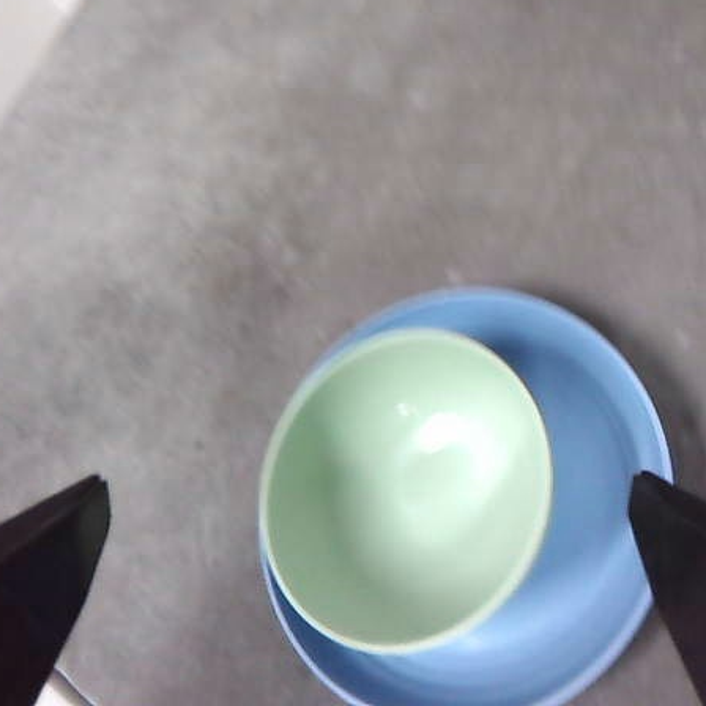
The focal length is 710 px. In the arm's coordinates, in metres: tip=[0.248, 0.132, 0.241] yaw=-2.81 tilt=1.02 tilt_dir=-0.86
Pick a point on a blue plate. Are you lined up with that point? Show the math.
Blue plate: at (571, 618)
Going straight down, the gripper lands at: (654, 644)
Gap right in the picture: about -0.031 m
Gap up in the picture: about 0.012 m
Picture right, in the arm's axes = (cos(yaw), sin(yaw)) = (cos(-2.81), sin(-2.81)) = (-0.946, -0.326)
Picture up, in the arm's axes = (-sin(yaw), cos(yaw)) = (0.326, -0.946)
Move = gap right * picture right + gap up * picture up = -0.031 * (-0.946, -0.326) + 0.012 * (0.326, -0.946) = (0.033, -0.001) m
Goal = tip + move = (0.248, 0.132) + (0.033, -0.001) = (0.281, 0.131) m
Distance to move = sqrt(0.033^2 + (-0.001)^2) = 0.033 m
Lined up (within 0.02 m)? 0.033 >= 0.02, so no
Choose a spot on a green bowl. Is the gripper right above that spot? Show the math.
Green bowl: at (407, 494)
Going straight down, the gripper lands at: (654, 644)
Gap right in the picture: about -0.103 m
Gap up in the picture: about 0.073 m
Picture right, in the arm's axes = (cos(yaw), sin(yaw)) = (cos(-2.81), sin(-2.81)) = (-0.946, -0.326)
Picture up, in the arm's axes = (-sin(yaw), cos(yaw)) = (0.326, -0.946)
Move = gap right * picture right + gap up * picture up = -0.103 * (-0.946, -0.326) + 0.073 * (0.326, -0.946) = (0.121, -0.035) m
Goal = tip + move = (0.248, 0.132) + (0.121, -0.035) = (0.369, 0.097) m
Distance to move = sqrt(0.121^2 + (-0.035)^2) = 0.126 m
Lined up (within 0.02 m)? 0.126 >= 0.02, so no
